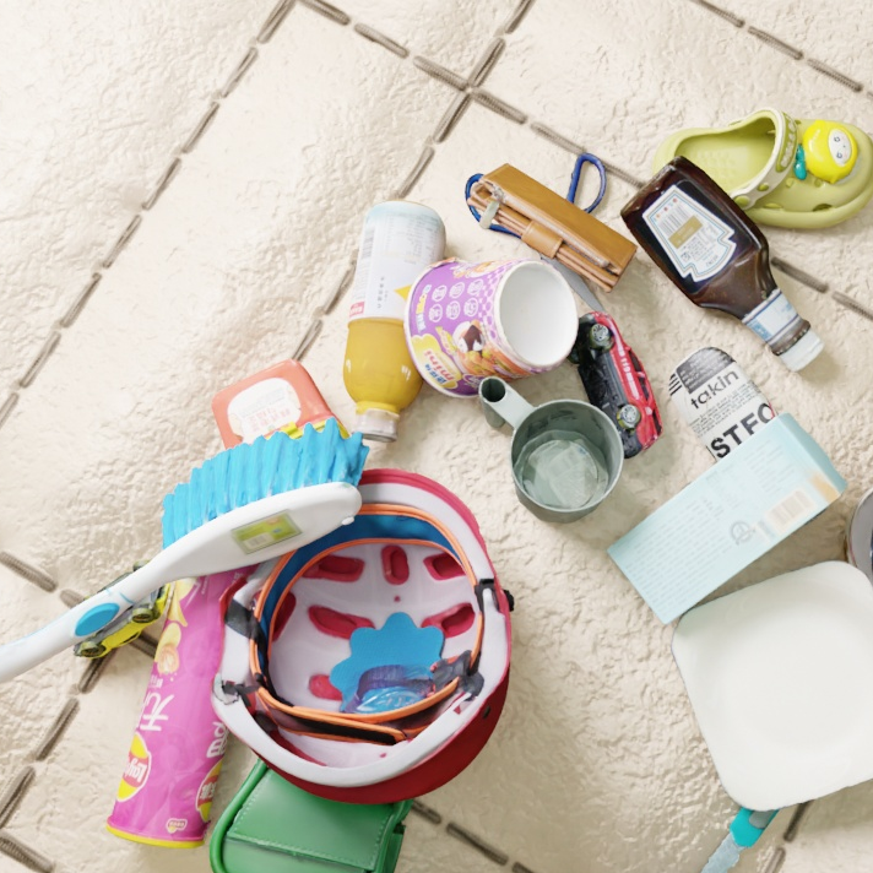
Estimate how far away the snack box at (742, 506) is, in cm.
85.3
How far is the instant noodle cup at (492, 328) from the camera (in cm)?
85.9
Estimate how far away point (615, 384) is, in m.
0.880
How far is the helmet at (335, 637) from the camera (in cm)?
81.6
